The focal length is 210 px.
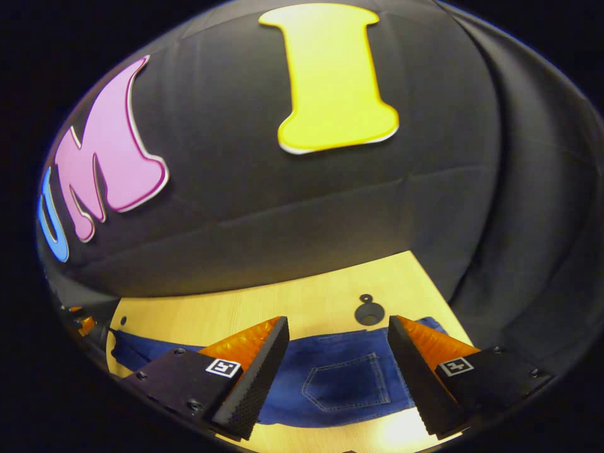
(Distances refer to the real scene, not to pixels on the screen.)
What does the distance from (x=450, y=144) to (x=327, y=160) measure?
0.203m

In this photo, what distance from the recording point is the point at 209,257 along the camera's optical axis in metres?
0.324

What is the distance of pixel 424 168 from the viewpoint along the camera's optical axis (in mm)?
255

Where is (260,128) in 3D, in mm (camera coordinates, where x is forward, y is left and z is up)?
(197, 50, 122)

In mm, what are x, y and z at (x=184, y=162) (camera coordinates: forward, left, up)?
(207, 148, 88)

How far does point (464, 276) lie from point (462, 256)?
0.118 meters

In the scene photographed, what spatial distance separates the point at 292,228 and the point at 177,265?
0.240 metres

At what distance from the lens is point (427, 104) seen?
0.606 feet

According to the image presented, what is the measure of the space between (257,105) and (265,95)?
0.015m

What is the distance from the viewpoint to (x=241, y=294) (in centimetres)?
41.7

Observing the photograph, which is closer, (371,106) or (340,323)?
(371,106)

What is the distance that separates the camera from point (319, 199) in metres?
0.275

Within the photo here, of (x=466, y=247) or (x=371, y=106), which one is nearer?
(x=371, y=106)

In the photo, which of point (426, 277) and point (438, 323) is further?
point (426, 277)

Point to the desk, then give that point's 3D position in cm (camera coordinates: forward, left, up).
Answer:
(307, 299), at (36.9, -0.8, -16.0)

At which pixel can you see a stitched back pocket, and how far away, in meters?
(346,380), 0.195 meters

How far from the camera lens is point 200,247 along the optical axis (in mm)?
304

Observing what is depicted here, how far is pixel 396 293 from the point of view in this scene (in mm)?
322

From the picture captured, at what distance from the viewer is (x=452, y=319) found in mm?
226
